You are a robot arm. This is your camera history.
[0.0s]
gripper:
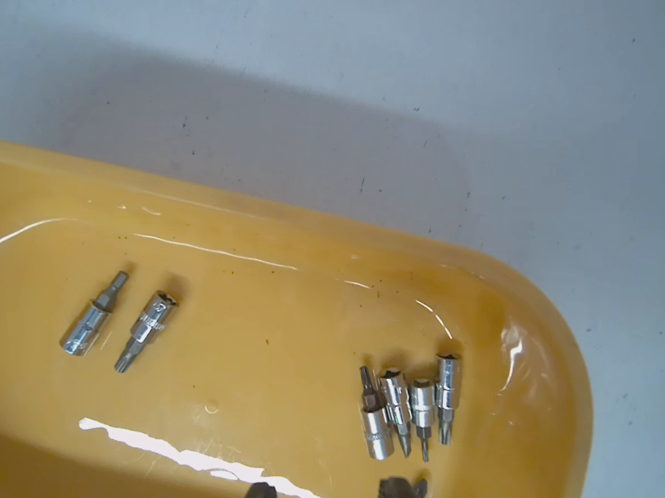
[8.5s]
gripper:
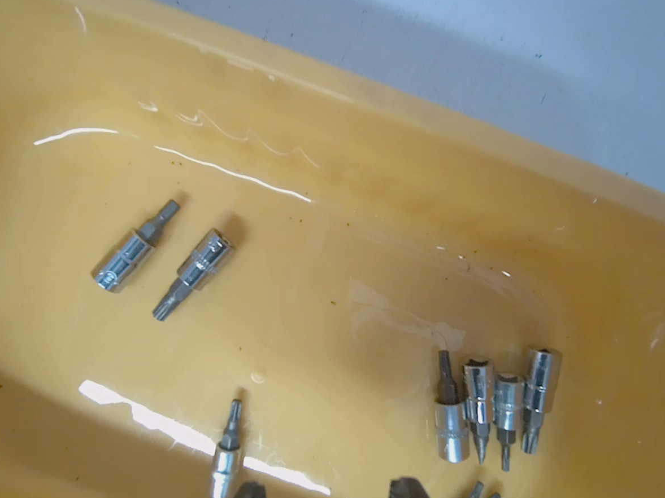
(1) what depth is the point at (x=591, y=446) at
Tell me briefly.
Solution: Approximately 14.2 centimetres.
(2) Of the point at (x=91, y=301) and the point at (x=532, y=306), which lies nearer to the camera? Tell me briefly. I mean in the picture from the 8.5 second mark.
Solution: The point at (x=91, y=301) is nearer the lens.
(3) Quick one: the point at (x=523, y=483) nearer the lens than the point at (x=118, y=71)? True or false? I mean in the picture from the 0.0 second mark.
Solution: True.
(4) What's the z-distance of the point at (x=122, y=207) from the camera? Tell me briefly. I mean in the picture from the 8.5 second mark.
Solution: 13.8 centimetres.
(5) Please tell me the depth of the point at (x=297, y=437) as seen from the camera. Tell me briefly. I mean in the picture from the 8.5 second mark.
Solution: It's about 14.4 centimetres away.
